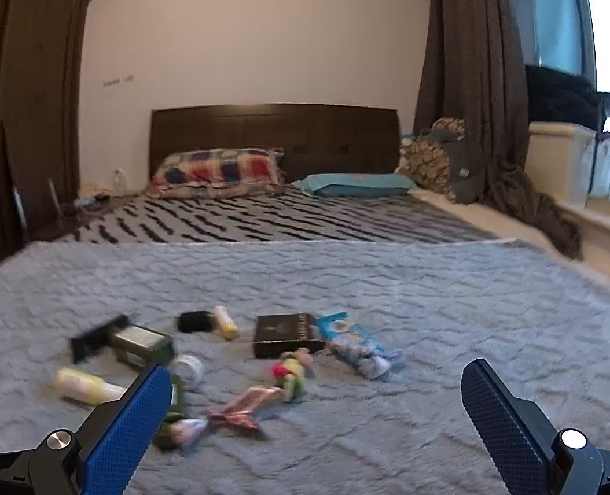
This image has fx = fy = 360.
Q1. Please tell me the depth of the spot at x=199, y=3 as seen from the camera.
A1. Looking through the camera, the spot at x=199, y=3 is about 1716mm away.

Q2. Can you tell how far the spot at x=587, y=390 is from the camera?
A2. The camera sees the spot at x=587, y=390 at a depth of 283mm.

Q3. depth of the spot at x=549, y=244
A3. From the lens, the spot at x=549, y=244 is about 1010mm away.

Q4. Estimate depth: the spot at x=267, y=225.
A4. The camera sees the spot at x=267, y=225 at a depth of 1069mm.

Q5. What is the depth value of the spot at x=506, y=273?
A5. The spot at x=506, y=273 has a depth from the camera of 662mm.

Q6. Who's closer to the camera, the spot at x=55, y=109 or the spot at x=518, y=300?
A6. Looking at the spot at x=55, y=109 and the spot at x=518, y=300, the camera sits closer to the spot at x=518, y=300.

